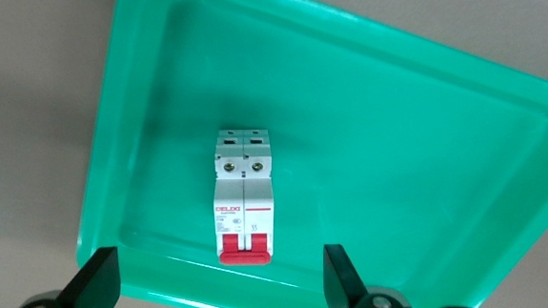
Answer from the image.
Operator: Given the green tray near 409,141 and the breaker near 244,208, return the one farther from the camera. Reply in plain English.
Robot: Comparing the breaker near 244,208 and the green tray near 409,141, the more distant object is the green tray.
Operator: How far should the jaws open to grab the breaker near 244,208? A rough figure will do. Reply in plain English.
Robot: The width across the breaker near 244,208 works out to 35 mm.
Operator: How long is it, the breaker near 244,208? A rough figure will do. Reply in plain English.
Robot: The real-world length of the breaker near 244,208 comes to approximately 89 mm.
